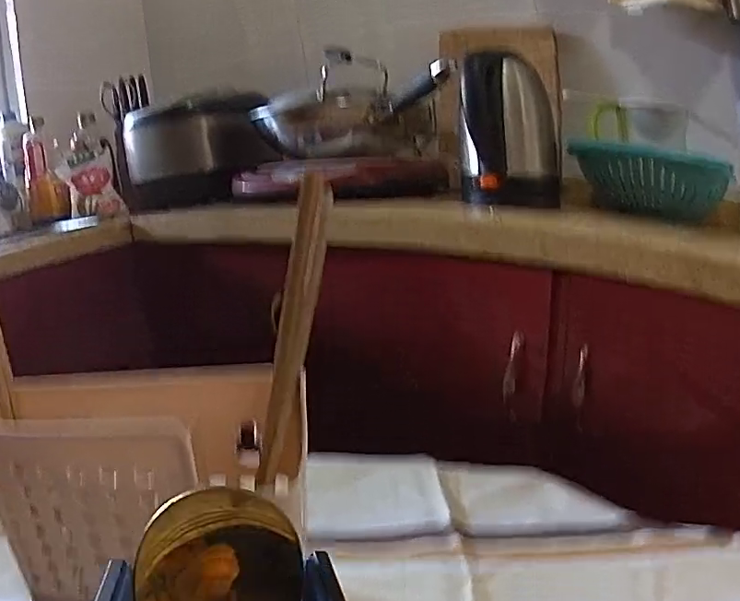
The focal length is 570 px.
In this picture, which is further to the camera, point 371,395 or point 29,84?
point 29,84

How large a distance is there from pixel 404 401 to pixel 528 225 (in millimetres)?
280

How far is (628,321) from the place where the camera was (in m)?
0.56

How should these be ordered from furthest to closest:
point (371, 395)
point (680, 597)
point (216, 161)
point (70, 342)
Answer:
point (216, 161) → point (70, 342) → point (371, 395) → point (680, 597)

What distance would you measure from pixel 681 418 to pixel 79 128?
131.5cm

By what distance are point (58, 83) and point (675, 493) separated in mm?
1644

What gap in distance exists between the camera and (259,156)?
1.10 metres

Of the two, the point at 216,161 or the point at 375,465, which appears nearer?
the point at 375,465

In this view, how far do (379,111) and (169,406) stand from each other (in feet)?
2.35

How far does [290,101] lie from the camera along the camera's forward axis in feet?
3.04

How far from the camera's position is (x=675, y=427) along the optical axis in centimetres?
55.3

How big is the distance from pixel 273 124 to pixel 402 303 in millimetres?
458

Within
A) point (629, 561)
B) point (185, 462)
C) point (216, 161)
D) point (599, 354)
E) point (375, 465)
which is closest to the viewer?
point (185, 462)

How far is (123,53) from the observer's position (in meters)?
1.52

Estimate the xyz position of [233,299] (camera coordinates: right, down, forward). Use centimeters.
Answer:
(-20.8, -0.4, 85.2)

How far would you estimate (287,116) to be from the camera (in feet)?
3.06

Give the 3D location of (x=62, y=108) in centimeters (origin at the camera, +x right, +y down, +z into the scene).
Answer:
(-80.2, -58.8, 135.8)

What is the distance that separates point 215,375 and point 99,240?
70.1cm

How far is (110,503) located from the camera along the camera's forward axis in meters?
0.24

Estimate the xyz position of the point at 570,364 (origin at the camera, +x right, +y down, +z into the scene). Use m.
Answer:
(0.226, 0.059, 0.600)

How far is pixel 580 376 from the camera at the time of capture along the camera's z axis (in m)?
0.59

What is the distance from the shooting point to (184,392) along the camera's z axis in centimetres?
29.4

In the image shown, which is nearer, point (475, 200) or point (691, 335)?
point (691, 335)
